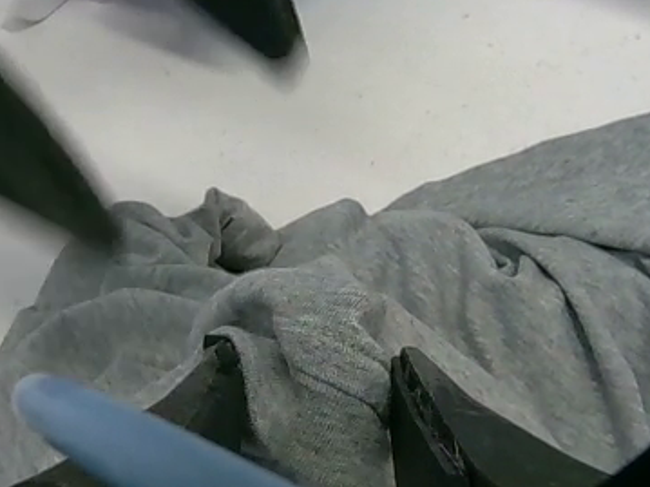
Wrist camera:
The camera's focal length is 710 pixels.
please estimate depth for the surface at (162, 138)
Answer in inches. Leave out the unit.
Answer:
17.6
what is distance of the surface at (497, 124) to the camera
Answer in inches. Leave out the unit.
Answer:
15.2
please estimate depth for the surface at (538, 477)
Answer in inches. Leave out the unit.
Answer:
3.1
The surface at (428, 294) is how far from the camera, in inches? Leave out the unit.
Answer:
11.0
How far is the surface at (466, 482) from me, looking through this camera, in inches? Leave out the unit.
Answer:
3.1
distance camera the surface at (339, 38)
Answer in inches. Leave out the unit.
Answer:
18.3
